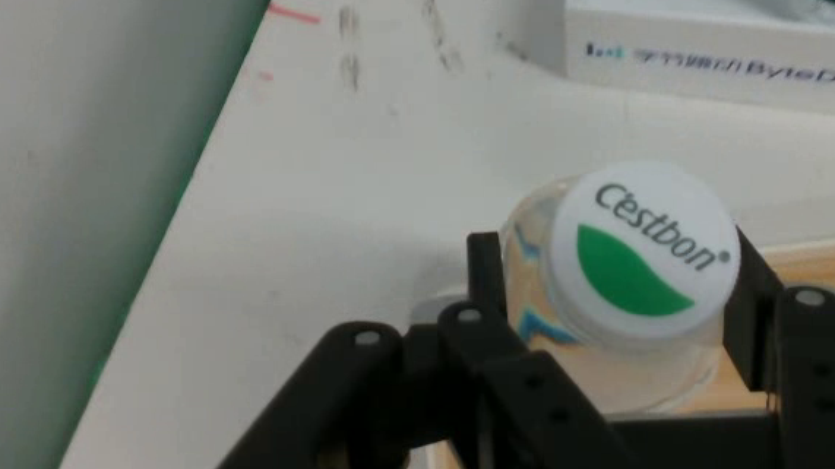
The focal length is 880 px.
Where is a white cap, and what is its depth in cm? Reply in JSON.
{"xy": [644, 246], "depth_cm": 16.7}
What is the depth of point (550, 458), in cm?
9.9
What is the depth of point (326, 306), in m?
0.452
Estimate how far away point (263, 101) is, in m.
0.496
